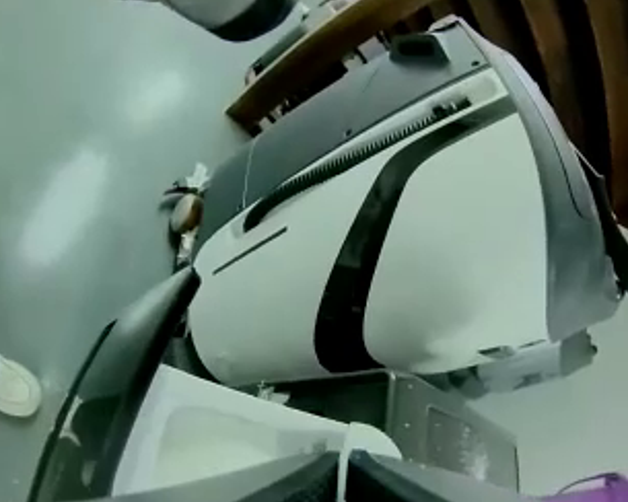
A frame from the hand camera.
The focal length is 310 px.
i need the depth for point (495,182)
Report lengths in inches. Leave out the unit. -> 14.6
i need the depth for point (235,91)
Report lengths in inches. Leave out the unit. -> 60.3
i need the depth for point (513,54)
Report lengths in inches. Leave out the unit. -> 46.9
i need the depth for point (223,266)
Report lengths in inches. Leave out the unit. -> 26.1
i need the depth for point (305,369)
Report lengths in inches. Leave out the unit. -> 21.5
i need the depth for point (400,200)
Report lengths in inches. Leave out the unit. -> 17.8
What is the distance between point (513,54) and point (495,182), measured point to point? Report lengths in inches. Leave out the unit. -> 53.6
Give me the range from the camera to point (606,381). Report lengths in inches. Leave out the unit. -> 37.5
